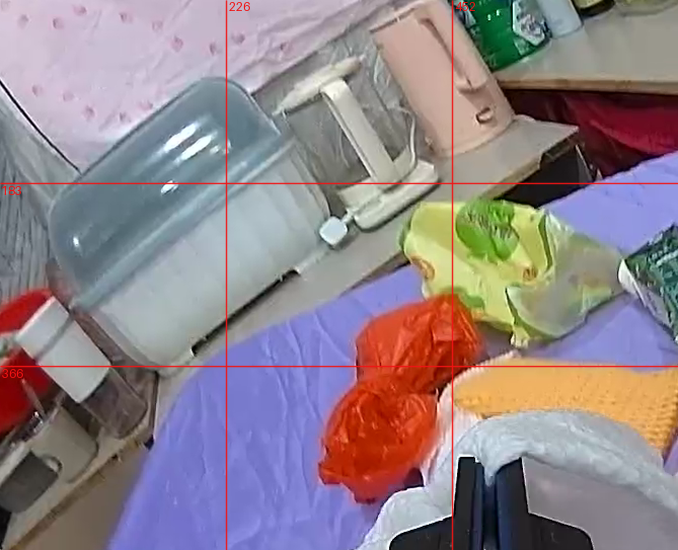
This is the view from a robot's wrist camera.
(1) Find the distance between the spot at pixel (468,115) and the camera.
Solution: Roughly 92.7cm.
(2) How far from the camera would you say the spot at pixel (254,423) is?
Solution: Roughly 57.4cm.
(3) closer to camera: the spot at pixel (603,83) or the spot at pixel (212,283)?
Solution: The spot at pixel (603,83).
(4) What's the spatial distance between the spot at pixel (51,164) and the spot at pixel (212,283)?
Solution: Roughly 39.0cm.
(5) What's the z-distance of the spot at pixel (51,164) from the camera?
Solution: Roughly 98.7cm.
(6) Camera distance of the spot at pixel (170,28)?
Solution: Roughly 97.2cm.
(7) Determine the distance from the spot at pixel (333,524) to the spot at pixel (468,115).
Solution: Roughly 69.9cm.
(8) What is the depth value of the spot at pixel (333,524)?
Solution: Roughly 39.7cm.
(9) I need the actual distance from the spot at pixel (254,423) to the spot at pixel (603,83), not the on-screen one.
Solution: Roughly 57.5cm.
